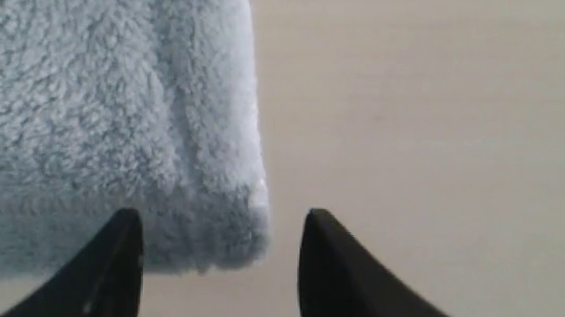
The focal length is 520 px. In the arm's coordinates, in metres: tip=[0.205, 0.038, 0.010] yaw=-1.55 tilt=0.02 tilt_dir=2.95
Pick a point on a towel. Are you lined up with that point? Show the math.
Towel: pixel (76, 79)
Spot straight below the gripper: (225, 204)
Offset right in the picture ≈ -0.036 m
Offset up in the picture ≈ 0.033 m
Picture right, in the arm's axes = (cos(yaw), sin(yaw)) = (cos(-1.55), sin(-1.55)) = (0.021, -1.000)
Picture up, in the arm's axes = (-sin(yaw), cos(yaw)) = (1.000, 0.021)
Move = offset right * picture right + offset up * picture up = -0.036 * (0.021, -1.000) + 0.033 * (1.000, 0.021) = (0.032, 0.037) m
Goal = tip + move = (0.205, 0.038) + (0.032, 0.037) = (0.237, 0.075) m
Distance to move = sqrt(0.032^2 + 0.037^2) = 0.049 m
Lined up (within 0.02 m)? 0.049 >= 0.02, so no
